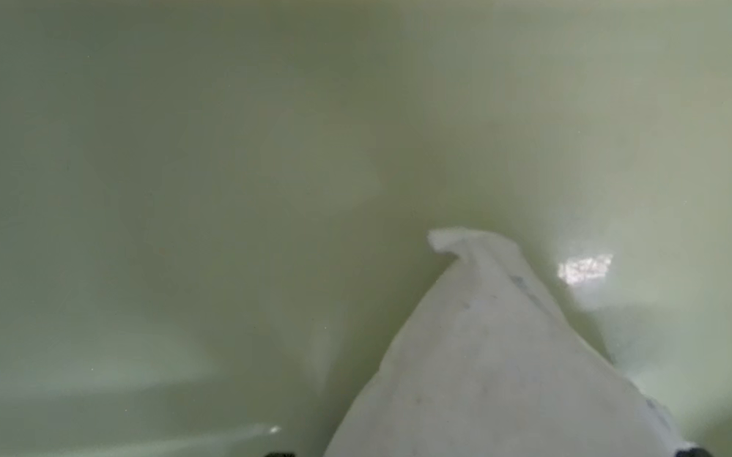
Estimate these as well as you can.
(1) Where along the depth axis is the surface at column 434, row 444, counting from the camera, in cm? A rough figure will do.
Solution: 10 centimeters.
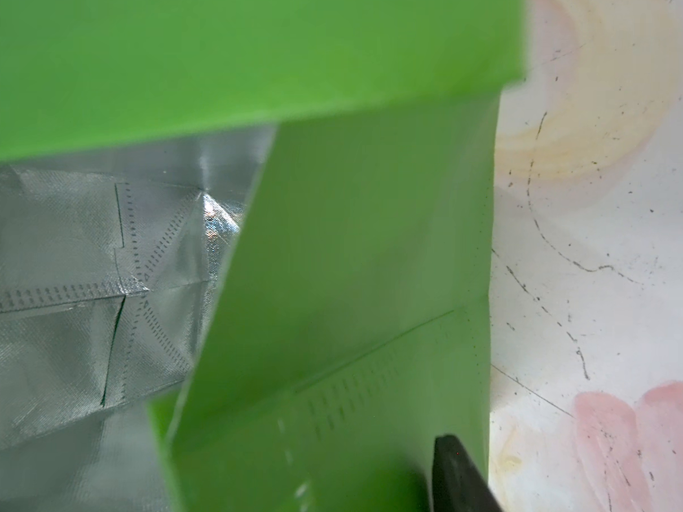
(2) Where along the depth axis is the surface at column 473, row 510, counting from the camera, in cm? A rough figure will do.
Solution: 7 centimeters.
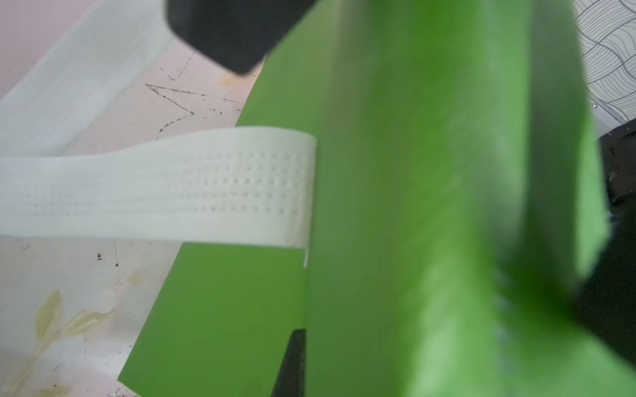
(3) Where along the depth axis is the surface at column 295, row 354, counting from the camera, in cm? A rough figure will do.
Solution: 8 centimeters.
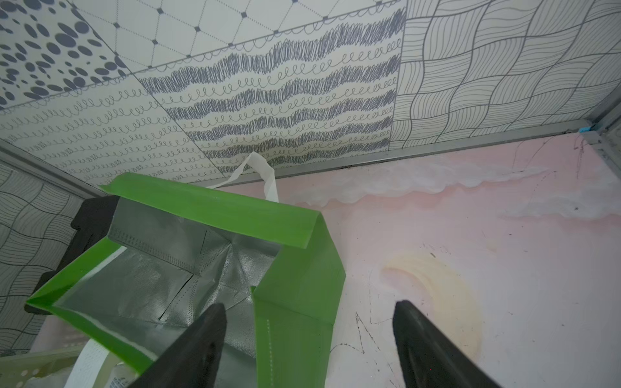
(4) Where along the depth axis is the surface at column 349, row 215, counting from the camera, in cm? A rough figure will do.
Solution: 43 centimeters.
